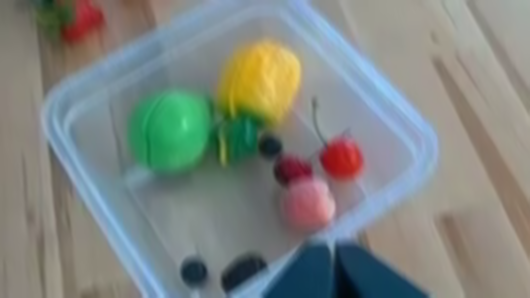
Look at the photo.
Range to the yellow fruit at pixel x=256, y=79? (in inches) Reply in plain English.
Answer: Estimated at 15.4 inches.
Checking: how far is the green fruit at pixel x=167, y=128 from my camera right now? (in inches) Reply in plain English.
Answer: Approximately 15.1 inches.
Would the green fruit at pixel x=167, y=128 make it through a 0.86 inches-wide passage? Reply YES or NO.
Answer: NO
